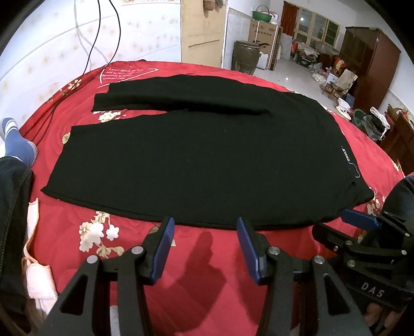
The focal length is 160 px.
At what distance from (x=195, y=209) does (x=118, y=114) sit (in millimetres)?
253

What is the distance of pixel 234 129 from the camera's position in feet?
0.801

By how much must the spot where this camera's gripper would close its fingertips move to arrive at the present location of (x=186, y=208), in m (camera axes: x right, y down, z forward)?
(-0.020, 0.000, 0.046)

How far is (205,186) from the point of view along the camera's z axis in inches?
7.53

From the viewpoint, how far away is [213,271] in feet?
0.475

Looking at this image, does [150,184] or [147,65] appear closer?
[150,184]

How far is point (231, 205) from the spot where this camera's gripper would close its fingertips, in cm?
5.8

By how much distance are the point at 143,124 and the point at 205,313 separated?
0.287 m

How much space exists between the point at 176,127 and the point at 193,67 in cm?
38.5

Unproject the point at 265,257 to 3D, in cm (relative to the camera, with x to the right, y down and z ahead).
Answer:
(3.1, 4.1, 7.1)

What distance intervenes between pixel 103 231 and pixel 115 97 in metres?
0.282

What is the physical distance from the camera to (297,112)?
0.925 ft

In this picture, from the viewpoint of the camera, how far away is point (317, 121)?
27.4 cm

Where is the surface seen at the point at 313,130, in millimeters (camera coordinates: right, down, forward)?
(218, -95, 253)

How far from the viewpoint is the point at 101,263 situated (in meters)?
0.062

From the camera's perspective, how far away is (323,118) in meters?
0.288

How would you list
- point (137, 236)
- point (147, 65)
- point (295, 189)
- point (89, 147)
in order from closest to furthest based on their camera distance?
point (137, 236), point (295, 189), point (89, 147), point (147, 65)

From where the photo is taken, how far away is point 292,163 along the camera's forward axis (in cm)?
21.1

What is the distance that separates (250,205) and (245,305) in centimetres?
11.8

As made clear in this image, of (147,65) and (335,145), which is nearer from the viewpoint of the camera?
(335,145)

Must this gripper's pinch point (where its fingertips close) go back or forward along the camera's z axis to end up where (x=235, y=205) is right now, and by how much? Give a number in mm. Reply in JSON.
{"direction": "forward", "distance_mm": 48}

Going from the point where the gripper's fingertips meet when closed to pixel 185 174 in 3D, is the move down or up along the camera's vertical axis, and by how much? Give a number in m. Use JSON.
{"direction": "up", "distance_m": 0.039}

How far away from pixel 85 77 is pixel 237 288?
671mm

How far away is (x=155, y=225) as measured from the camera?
17.0 centimetres

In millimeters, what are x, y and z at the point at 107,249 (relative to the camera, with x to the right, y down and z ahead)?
(-113, 84, 147)

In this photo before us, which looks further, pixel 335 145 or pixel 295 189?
pixel 335 145

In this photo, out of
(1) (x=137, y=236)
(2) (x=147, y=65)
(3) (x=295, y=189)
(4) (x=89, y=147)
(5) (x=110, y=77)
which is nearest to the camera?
(1) (x=137, y=236)
